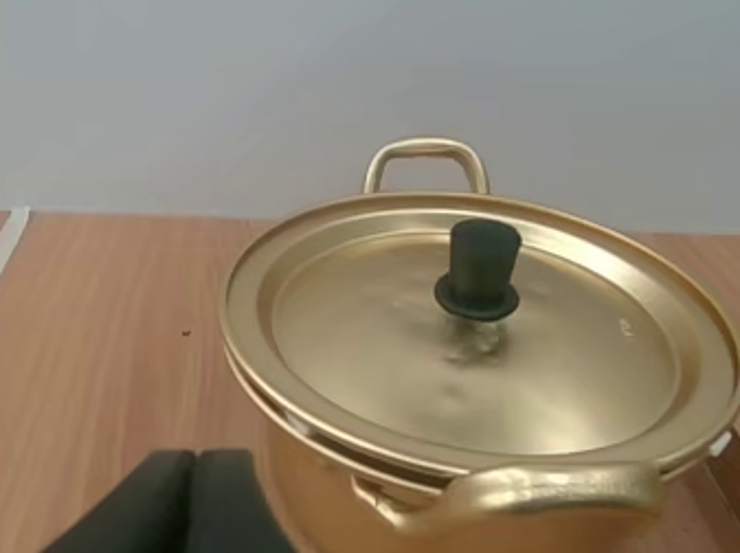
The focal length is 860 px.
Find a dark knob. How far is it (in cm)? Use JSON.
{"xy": [475, 288], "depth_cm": 27.4}
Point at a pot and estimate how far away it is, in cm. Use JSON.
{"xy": [486, 376], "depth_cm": 25.6}
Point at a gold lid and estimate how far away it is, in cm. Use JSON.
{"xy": [618, 363], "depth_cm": 27.0}
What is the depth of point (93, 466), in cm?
32.0
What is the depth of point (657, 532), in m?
0.303
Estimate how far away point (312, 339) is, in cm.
27.5
